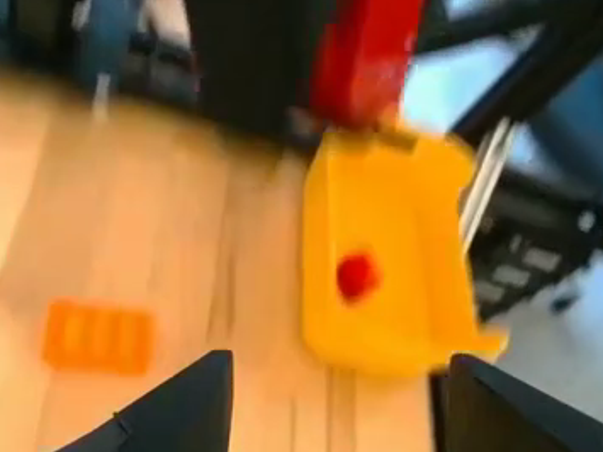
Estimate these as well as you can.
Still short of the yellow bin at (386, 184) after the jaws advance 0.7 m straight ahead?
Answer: No
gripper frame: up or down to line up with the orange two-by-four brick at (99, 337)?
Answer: The gripper should go down.
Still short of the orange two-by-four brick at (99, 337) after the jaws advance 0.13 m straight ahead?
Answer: Yes
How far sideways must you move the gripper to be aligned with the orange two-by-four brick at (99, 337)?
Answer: Best guess: 5.0 in to the left.
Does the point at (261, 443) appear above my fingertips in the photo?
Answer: No.
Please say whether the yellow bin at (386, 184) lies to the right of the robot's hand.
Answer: Yes
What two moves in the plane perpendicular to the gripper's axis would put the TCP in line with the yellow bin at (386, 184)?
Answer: It's 3.3 in to the right and 1.5 in down in the gripper's frame.
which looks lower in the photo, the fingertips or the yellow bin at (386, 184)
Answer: The fingertips are lower in the photo.
